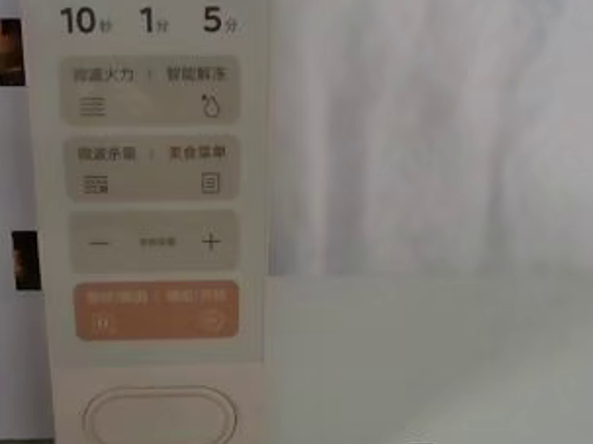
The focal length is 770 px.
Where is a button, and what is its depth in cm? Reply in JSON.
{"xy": [128, 417], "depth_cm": 29.2}
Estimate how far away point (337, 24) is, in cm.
55.7
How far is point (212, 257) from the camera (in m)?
0.272
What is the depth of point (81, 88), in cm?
25.0
